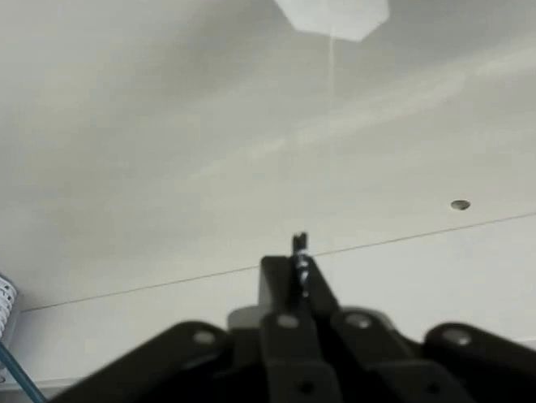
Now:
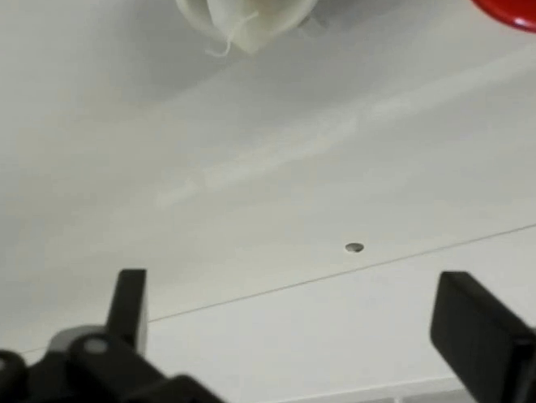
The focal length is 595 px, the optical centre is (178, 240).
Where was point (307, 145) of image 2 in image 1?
[423, 98]
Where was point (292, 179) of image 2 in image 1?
[402, 132]
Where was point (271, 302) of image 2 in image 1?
[363, 257]
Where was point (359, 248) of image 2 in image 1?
[465, 206]
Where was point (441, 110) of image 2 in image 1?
out of view
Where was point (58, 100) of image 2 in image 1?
[179, 46]
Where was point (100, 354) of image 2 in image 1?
on the gripper
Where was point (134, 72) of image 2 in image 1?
[257, 20]
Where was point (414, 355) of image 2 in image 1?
[514, 316]
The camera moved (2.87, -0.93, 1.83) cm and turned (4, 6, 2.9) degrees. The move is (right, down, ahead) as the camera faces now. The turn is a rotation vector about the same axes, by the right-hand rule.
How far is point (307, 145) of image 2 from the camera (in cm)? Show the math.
In image 1: (423, 98)
Lens distortion: small
With the camera's turn undone = (423, 98) rotated by (-4, -6, -2.9) degrees = (344, 135)
Disparity in x = 344 − 307 = 37 px
Pixels from centre = 344 − 178 = 166 px
Depth = (focal length × move right − pixels from centre × move ahead) / disparity = (595 × 2.87 − 166 × 1.83) / 37 = (1707.65 − 303.78) / 37 = 1403.87 / 37 = 37.9 cm
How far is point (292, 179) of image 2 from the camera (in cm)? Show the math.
In image 1: (402, 132)
Lens distortion: small
With the camera's turn undone = (402, 132) rotated by (-4, -6, -2.9) degrees = (327, 168)
Disparity in x = 327 − 292 = 35 px
Pixels from centre = 327 − 178 = 149 px
Depth = (focal length × move right − pixels from centre × move ahead) / disparity = (595 × 2.87 − 149 × 1.83) / 35 = (1707.65 − 272.67) / 35 = 1434.98 / 35 = 41.0 cm
